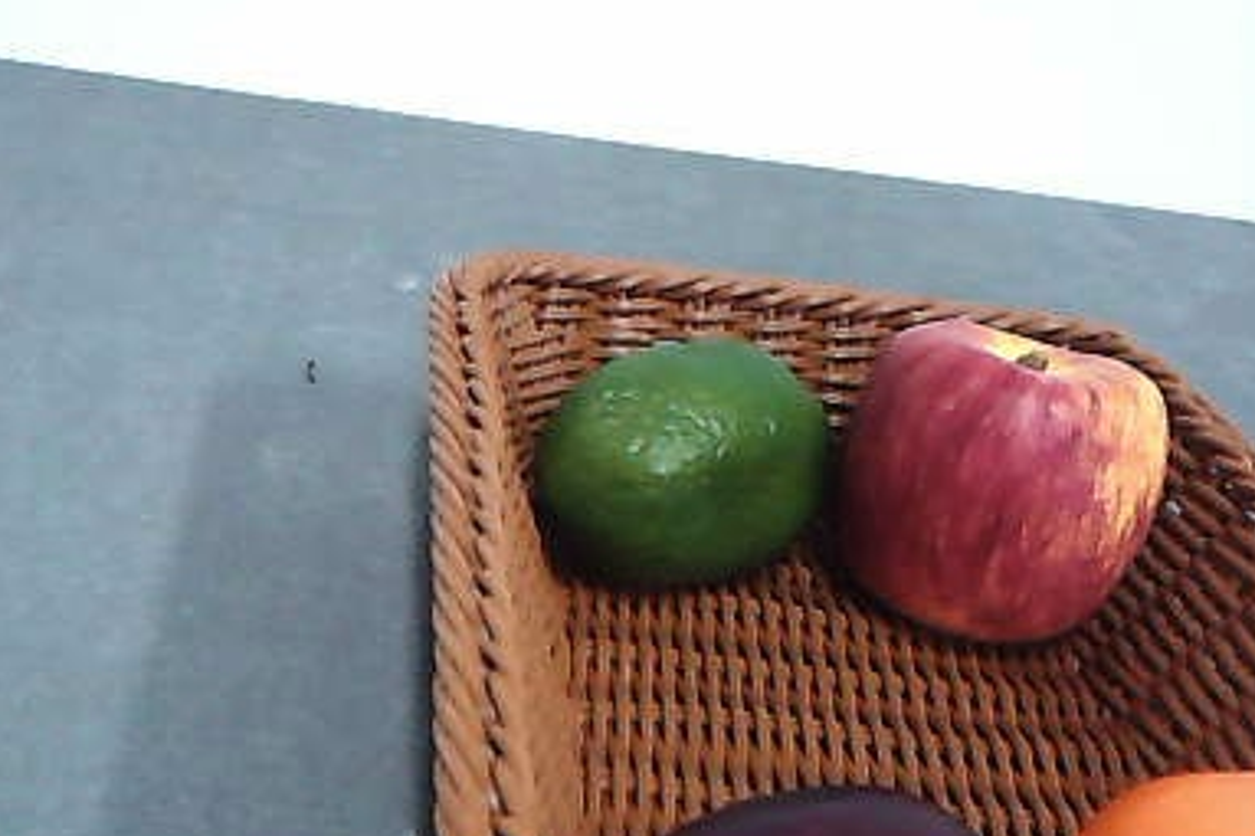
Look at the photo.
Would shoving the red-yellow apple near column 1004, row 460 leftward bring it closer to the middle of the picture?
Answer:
yes
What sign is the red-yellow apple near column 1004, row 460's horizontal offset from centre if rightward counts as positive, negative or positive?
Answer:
positive
